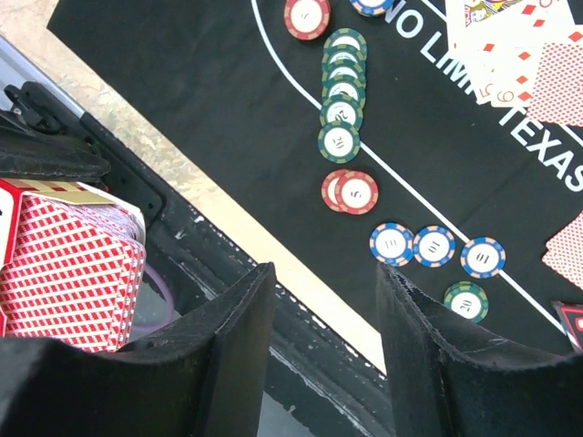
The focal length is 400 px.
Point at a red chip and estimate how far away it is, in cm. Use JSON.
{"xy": [307, 23], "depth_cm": 34.1}
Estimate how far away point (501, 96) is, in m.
0.34
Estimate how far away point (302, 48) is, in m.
0.36
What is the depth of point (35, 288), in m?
0.12
